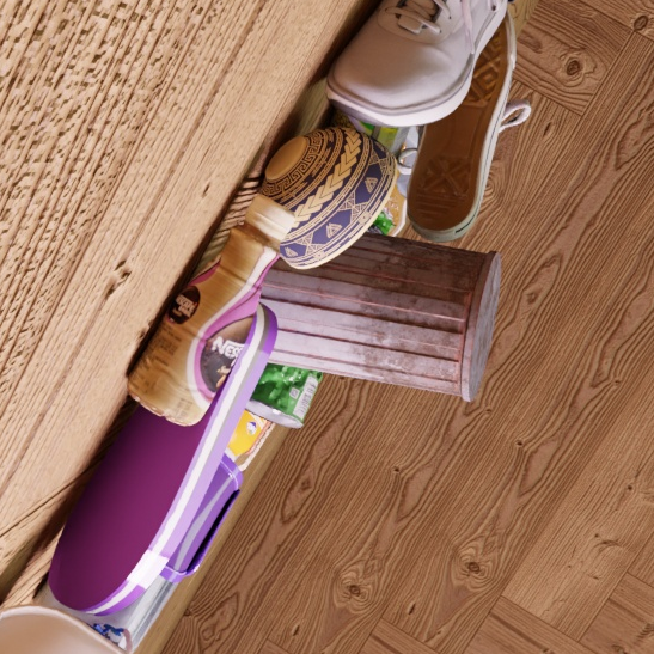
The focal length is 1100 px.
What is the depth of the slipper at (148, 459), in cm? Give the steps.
Opposite edges: (261, 305), (83, 613)
True size across the view: about 27.1 cm
Size in pixels = sqrt((261 - 83)^2 + (613 - 305)^2) = 356 px
Depth = focal length * true size / size in pixels = 1100 * 27.1 / 356 = 83.7 cm
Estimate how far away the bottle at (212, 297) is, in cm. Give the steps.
Opposite edges: (274, 202), (154, 415)
True size across the view: about 17.1 cm
Size in pixels = sqrt((274 - 154)^2 + (415 - 202)^2) = 244 px
Depth = focal length * true size / size in pixels = 1100 * 17.1 / 244 = 77.1 cm
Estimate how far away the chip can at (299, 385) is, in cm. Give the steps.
Opposite edges: (389, 197), (273, 423)
True size across the view: about 23.6 cm
Size in pixels = sqrt((389 - 273)^2 + (423 - 197)^2) = 254 px
Depth = focal length * true size / size in pixels = 1100 * 23.6 / 254 = 102.2 cm
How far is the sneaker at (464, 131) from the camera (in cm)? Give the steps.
Opposite edges: (514, 25), (410, 227)
True size across the view: about 20.2 cm
Size in pixels = sqrt((514 - 410)^2 + (227 - 25)^2) = 227 px
Depth = focal length * true size / size in pixels = 1100 * 20.2 / 227 = 97.9 cm
